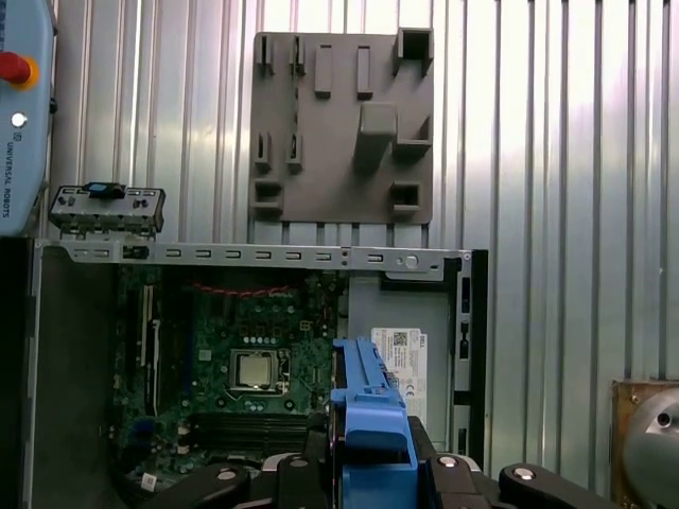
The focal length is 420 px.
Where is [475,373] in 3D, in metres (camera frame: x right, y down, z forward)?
(0.100, 0.084, 0.307)

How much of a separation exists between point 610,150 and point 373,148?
30.2 cm

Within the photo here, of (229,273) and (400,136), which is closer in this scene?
(229,273)

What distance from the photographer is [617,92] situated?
488mm

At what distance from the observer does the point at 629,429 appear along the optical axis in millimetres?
458

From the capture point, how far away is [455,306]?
312mm

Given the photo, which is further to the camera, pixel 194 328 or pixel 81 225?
pixel 194 328

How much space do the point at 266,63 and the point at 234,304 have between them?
0.871 ft

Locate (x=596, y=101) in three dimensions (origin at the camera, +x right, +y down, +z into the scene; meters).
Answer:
(0.302, -0.186, 0.488)

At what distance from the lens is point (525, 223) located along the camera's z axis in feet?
1.582

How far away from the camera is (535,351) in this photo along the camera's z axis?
0.478 metres

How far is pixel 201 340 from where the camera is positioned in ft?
1.503

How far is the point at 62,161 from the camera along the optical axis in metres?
0.479

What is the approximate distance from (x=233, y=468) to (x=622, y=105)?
575mm

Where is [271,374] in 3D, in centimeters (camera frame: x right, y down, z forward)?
(-7.4, 12.5, 45.4)

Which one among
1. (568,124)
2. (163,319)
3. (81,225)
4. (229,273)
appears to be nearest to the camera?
(229,273)

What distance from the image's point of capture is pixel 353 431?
0.117m

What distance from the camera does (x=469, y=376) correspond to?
1.011ft

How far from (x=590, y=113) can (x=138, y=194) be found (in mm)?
497

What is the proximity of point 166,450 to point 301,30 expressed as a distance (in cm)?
49.6

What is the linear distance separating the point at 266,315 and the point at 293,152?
7.08 inches

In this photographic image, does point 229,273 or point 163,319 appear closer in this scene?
point 229,273

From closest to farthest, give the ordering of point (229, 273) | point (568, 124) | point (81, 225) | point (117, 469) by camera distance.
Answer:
point (229, 273), point (81, 225), point (117, 469), point (568, 124)
